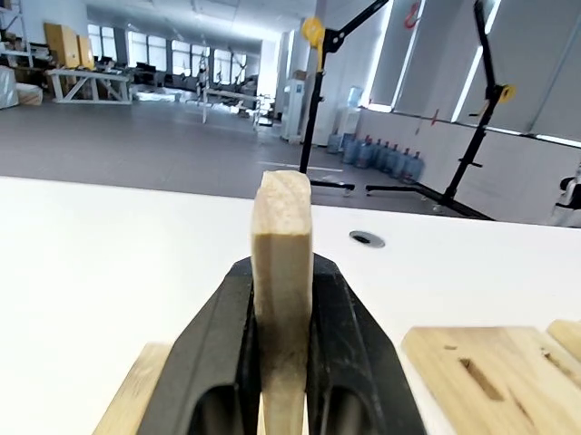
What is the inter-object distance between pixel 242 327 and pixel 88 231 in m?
0.369

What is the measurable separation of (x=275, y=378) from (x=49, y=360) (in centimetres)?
20.8

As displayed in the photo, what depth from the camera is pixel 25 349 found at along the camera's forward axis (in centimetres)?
19.4

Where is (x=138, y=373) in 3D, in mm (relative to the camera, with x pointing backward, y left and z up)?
(-187, 102, -92)

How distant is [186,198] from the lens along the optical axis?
471 millimetres

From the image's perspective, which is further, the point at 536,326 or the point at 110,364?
the point at 536,326

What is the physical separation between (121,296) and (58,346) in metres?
0.061

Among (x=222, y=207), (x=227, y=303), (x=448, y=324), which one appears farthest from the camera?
(x=222, y=207)

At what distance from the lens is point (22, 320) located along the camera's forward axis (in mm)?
215

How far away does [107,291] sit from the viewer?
25.9 cm

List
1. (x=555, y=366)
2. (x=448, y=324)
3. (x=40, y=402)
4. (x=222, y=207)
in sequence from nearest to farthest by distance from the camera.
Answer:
(x=40, y=402) < (x=555, y=366) < (x=448, y=324) < (x=222, y=207)

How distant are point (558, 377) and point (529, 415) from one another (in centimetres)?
6.3

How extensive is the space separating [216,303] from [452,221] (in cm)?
63.2

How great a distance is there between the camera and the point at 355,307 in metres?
0.065

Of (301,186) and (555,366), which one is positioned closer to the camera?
(301,186)

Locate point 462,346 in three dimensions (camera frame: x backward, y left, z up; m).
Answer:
(-0.227, -0.142, -0.090)

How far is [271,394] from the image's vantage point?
7.5cm

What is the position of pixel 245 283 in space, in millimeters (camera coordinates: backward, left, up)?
(-73, 12, -12)

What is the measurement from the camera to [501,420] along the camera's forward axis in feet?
0.575

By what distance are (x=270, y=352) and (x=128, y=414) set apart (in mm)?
153

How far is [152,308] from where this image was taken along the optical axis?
0.249 meters

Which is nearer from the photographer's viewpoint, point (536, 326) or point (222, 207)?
point (536, 326)

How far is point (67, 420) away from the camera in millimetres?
160
